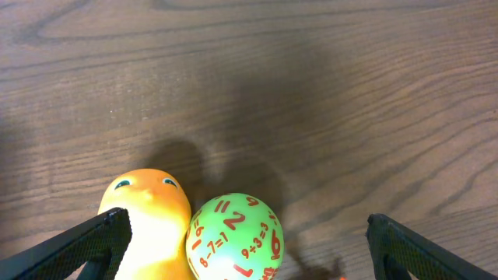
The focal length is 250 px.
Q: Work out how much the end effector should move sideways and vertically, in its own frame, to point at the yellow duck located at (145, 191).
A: Move 6.3 cm left and 2.3 cm down.
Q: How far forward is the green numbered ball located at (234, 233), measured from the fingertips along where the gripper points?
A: I'd say 3.9 cm.
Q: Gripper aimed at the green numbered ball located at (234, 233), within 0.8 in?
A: no
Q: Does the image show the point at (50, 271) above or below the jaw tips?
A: In the image, the point at (50, 271) is below the jaw tips.
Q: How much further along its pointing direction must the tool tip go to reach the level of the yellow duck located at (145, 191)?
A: I'd say 5.6 cm.
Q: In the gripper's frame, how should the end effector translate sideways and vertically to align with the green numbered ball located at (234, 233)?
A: Move 0.7 cm left and 4.0 cm down.
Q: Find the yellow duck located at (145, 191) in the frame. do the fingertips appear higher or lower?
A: The fingertips are lower in the frame.
